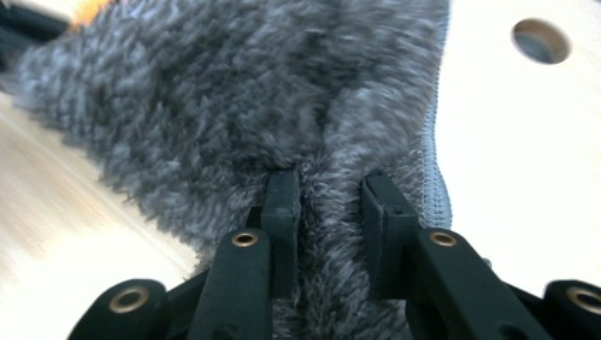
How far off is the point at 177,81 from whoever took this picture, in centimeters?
Looks like 9.6 centimeters.

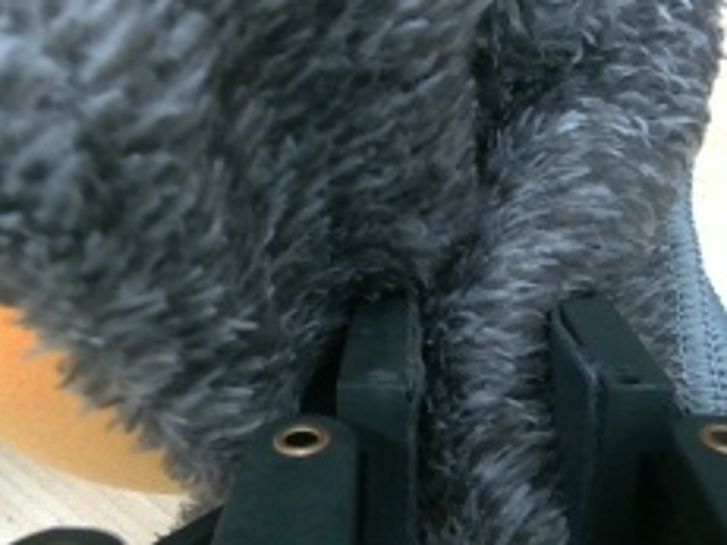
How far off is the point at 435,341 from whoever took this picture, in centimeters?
Looks like 9.5 centimeters.

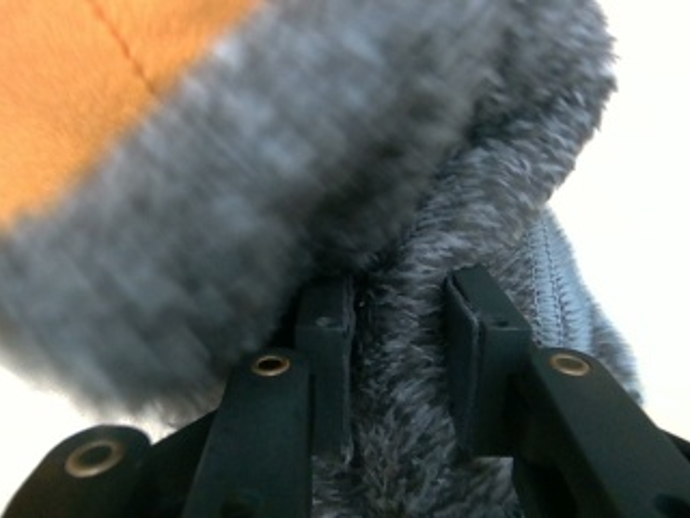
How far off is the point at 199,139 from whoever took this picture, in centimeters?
Looks like 7.7 centimeters.

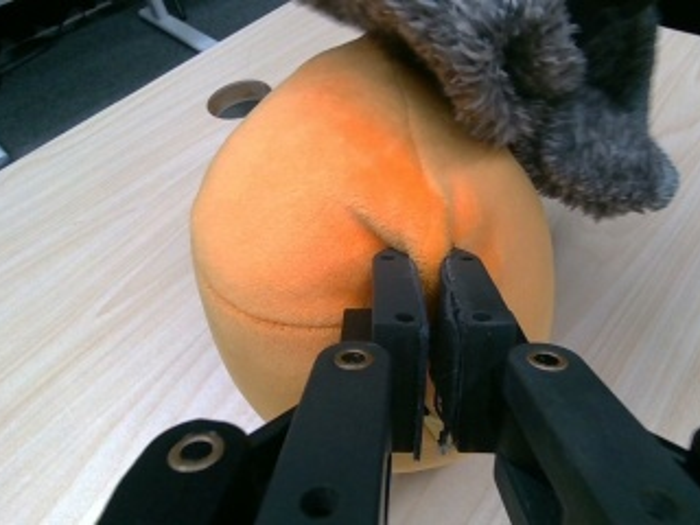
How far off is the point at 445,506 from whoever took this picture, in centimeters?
Looks like 17.7 centimeters.

